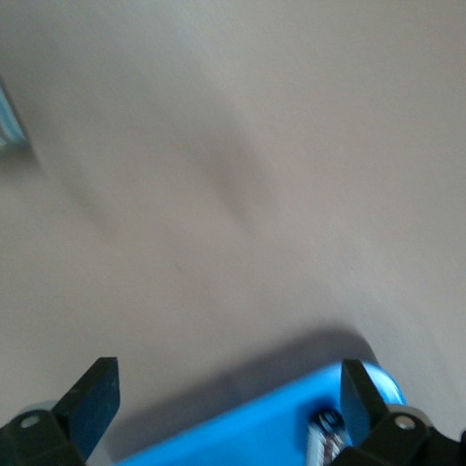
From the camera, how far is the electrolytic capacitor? 27.0 cm.
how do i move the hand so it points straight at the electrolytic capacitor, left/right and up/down 6.3 cm right, then 8.3 cm down.
